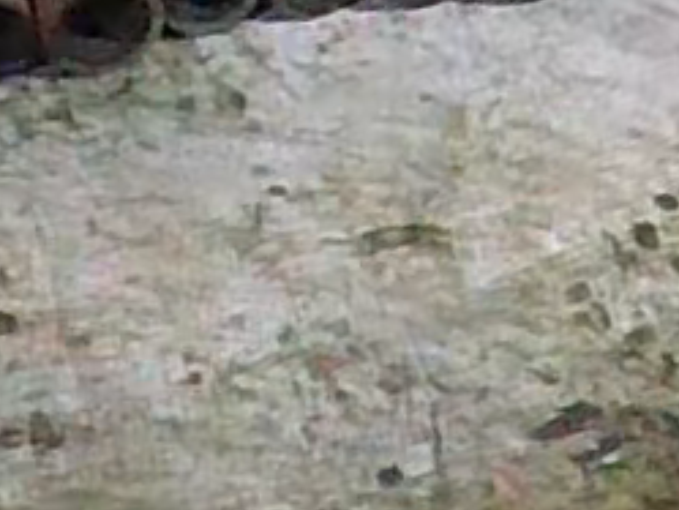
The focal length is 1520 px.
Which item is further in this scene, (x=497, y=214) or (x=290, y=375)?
(x=497, y=214)

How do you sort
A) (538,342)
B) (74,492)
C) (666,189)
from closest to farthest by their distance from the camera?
(74,492) → (538,342) → (666,189)

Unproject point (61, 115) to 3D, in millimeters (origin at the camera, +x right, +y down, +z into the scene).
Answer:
(-129, -65, 706)

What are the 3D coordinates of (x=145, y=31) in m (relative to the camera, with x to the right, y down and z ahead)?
(-0.093, -0.107, 0.729)

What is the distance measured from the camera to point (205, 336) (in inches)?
24.54

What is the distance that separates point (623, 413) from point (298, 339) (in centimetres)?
13.5

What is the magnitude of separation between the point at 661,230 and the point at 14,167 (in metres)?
0.291

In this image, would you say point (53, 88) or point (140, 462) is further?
point (53, 88)

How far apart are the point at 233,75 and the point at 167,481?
0.774 ft

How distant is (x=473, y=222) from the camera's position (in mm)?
678

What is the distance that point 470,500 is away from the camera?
1.890ft

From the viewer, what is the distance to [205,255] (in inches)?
25.74

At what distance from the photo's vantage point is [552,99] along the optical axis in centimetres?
73.1

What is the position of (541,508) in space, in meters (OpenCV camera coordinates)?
(0.076, 0.096, 0.575)

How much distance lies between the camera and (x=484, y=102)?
731mm

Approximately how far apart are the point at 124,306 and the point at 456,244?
0.148m

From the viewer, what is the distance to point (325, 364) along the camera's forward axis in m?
0.619

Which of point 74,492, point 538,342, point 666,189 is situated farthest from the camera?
point 666,189

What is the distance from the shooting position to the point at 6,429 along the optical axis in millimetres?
584

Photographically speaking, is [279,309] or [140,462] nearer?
[140,462]

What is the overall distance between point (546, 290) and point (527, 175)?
0.222ft

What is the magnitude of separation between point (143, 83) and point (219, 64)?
1.55 inches

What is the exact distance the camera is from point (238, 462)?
1.904 ft
